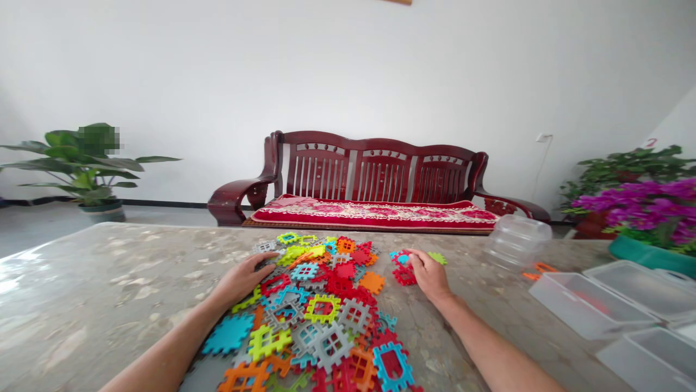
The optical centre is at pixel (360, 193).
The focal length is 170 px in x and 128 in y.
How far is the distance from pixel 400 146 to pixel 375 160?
245 mm

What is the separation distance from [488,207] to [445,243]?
3.380 ft

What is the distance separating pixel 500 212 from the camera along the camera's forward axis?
124.4 centimetres

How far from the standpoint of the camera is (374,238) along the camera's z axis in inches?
23.06

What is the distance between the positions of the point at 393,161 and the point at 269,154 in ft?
2.99

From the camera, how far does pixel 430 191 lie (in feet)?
4.74

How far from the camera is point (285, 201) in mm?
1163

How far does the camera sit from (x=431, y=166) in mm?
1407

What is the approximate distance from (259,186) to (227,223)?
330 mm

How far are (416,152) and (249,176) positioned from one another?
5.243 ft

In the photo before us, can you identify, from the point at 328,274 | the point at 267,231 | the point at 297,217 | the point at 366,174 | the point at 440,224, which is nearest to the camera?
the point at 328,274

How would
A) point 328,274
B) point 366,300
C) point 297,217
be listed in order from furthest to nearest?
point 297,217
point 328,274
point 366,300

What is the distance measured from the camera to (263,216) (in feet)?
2.88

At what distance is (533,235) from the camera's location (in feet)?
1.52

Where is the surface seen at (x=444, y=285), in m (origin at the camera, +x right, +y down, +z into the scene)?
(0.164, 0.239, 0.336)

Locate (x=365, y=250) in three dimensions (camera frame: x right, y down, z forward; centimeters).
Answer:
(1.1, 21.8, 49.7)

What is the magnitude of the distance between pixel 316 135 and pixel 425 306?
1322 millimetres

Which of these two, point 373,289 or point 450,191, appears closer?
point 373,289

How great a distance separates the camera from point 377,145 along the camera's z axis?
131.4 cm

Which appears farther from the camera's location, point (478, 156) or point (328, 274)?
point (478, 156)

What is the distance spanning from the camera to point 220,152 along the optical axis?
158.2 cm

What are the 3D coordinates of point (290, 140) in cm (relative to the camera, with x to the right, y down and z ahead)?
(-51.6, -51.2, 124.3)

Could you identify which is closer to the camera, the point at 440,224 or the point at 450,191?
the point at 440,224
